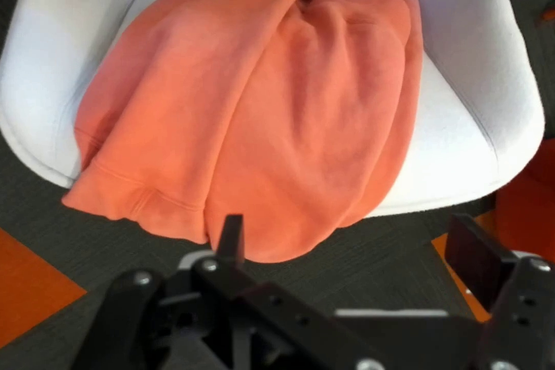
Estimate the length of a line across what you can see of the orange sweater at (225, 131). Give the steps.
True span ≈ 29.2 cm
Endpoints: (75, 131), (412, 131)
Apparent span = 412 - 75 = 337 px
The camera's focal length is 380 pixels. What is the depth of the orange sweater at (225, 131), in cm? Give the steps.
Depth = focal length × true span / apparent span = 380 × 29.2 / 337 = 32.9 cm
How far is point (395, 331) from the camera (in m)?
0.09
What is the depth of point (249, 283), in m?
0.10
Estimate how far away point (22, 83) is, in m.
0.32
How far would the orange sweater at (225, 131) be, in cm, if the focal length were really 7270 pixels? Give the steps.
Depth = focal length × true span / apparent span = 7270 × 29.2 / 337 = 629.9 cm
